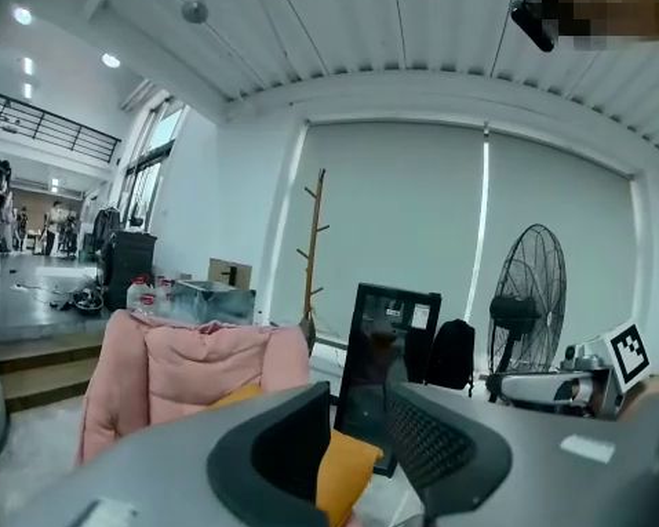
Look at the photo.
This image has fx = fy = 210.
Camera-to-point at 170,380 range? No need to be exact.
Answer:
about 47cm
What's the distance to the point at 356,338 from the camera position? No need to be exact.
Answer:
about 91cm
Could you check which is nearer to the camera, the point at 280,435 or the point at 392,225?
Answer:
the point at 280,435
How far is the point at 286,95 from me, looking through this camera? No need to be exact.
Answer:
about 183cm
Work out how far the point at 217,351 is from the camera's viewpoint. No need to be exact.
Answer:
about 56cm
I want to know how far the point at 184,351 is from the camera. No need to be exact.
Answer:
about 52cm
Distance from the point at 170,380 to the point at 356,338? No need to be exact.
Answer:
about 73cm
